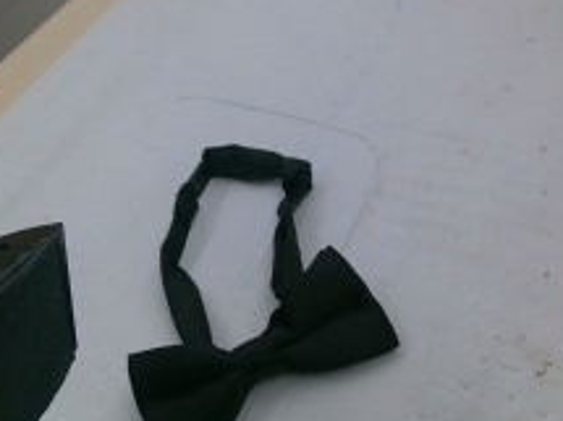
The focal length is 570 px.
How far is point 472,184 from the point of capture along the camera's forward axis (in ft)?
0.86

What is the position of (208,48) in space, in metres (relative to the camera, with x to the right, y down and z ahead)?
(-0.047, -0.103, 0.361)

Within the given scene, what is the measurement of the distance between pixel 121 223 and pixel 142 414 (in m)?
0.10

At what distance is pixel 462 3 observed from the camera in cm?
34.7

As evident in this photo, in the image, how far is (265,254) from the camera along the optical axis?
256mm

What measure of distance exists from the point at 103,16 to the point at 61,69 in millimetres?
58

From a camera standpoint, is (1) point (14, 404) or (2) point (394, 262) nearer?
(1) point (14, 404)

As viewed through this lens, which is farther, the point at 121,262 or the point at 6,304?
the point at 121,262

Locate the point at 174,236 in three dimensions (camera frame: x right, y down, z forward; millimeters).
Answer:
(-49, 12, 259)

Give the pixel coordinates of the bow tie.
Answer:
(265, 351)

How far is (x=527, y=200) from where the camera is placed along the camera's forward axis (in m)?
0.25

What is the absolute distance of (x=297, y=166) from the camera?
0.27 meters

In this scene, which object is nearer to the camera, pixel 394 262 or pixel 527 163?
pixel 394 262

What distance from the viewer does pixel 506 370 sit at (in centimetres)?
20.9

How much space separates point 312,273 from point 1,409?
16.0 centimetres

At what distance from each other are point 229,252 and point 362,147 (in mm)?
87

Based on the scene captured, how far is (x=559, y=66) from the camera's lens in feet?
0.99

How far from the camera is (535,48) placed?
1.025 feet
